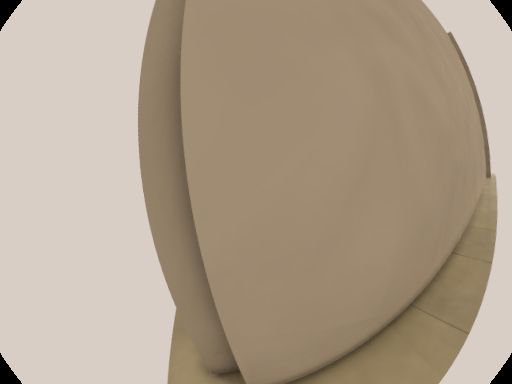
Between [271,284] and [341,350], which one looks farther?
[341,350]

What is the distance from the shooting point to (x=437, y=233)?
0.276 meters

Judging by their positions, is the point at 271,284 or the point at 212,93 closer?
the point at 212,93

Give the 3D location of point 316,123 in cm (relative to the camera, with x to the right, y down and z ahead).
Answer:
(5.9, -6.6, 16.2)

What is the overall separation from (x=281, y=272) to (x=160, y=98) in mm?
231

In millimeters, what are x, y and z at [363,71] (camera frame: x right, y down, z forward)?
(147, -165, 180)

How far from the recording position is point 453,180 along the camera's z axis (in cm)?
30.8

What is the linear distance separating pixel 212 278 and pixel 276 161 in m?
0.116

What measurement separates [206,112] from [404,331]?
0.498 meters

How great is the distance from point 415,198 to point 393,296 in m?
0.184

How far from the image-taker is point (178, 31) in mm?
169

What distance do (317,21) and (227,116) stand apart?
200mm

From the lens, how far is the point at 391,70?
0.660ft

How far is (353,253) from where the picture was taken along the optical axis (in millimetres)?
185

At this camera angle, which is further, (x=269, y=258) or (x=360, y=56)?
(x=360, y=56)

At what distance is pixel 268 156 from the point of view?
0.150m

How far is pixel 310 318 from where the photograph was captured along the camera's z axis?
0.579ft

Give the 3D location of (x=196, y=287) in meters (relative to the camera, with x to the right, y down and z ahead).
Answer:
(-0.074, 0.119, 0.198)

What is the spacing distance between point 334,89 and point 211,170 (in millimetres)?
158

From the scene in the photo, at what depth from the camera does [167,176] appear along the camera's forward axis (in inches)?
7.24

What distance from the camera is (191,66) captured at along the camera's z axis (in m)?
0.127

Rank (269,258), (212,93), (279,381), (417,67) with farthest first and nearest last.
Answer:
(417,67)
(279,381)
(269,258)
(212,93)

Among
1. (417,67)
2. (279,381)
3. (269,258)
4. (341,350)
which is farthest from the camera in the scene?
(417,67)
